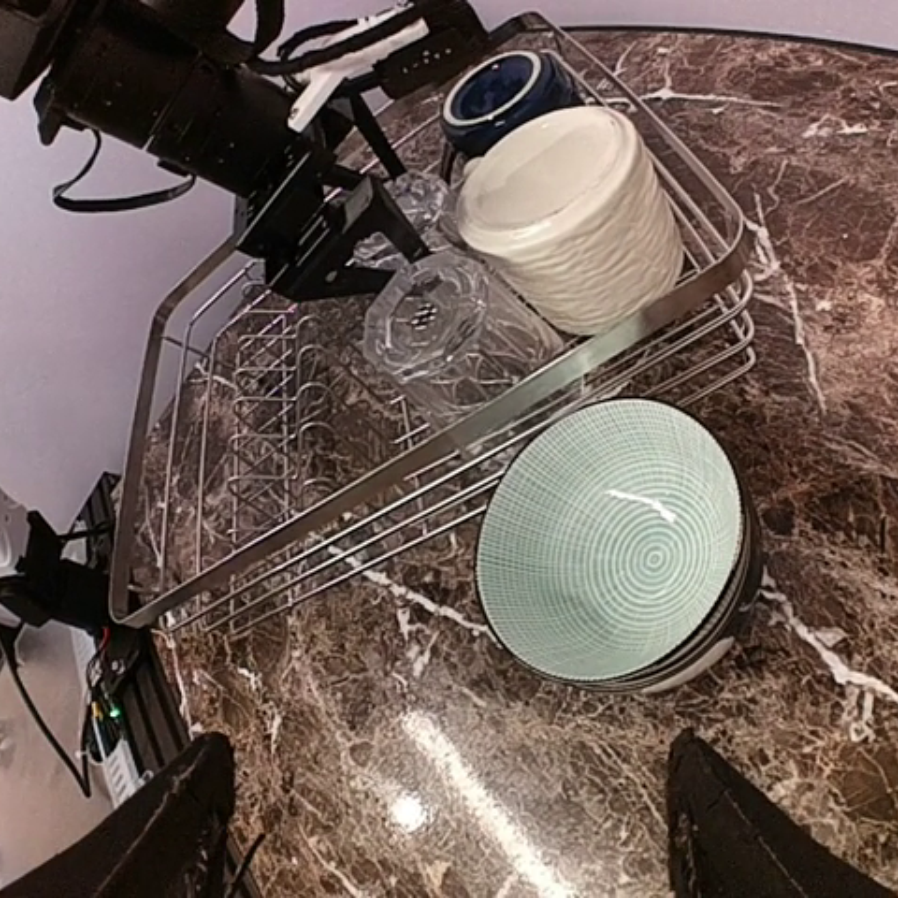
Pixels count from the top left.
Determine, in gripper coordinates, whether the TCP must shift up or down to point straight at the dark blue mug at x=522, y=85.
up

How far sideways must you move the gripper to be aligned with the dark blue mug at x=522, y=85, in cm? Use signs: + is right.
4.2

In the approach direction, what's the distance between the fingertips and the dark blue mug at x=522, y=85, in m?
0.331

